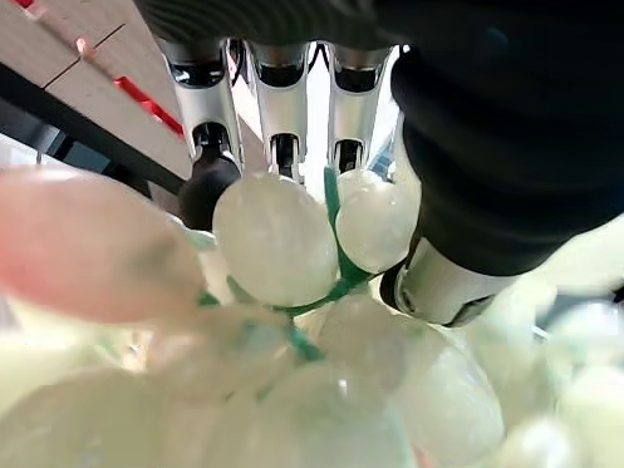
Work out how far the spot at pixel (284,427) is from the spot at pixel (509,250). Give it in meters. Number only.
0.052
I'm checking: the spot at pixel (445,441) further than 0.03 metres from the camera? Return a boolean.
true
Distance of the spot at pixel (427,280) from the lens? Give it in meters. Number only.
0.092
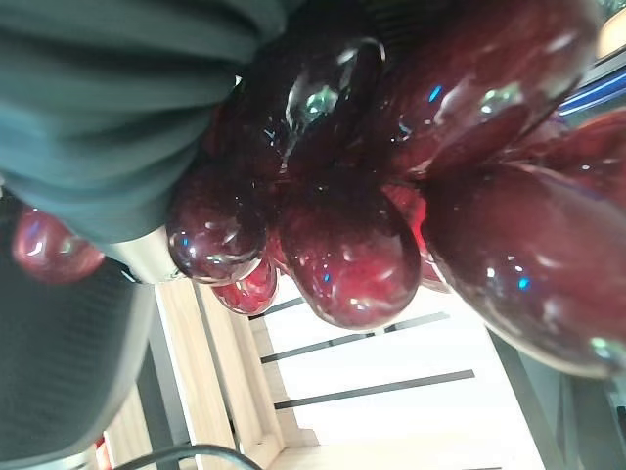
Work out how far the spot at pixel (156,229) is from the spot at pixel (526,36). Give it in meters. Number only.
0.074
I'm checking: the spot at pixel (22,70) further than 0.068 metres from the camera? Return a boolean.
false
Distance of the spot at pixel (156,229) from the lens? Give it in meters. Number only.
0.066
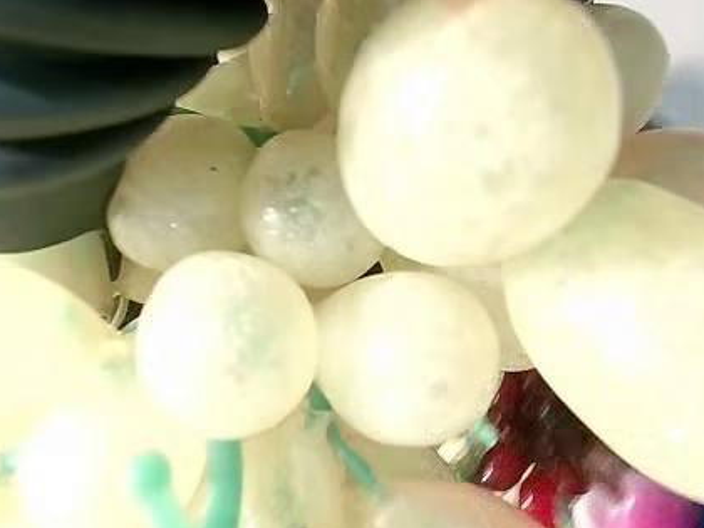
Work out how far the spot at pixel (406,12) is from the spot at pixel (131,431). Give it in meters. Number only.
0.056
I'm checking: the spot at pixel (569,312) further than 0.04 metres from the camera? Return a boolean.
true
Distance of the spot at pixel (114,409) from the lens? Give it in meters. Number only.
0.062
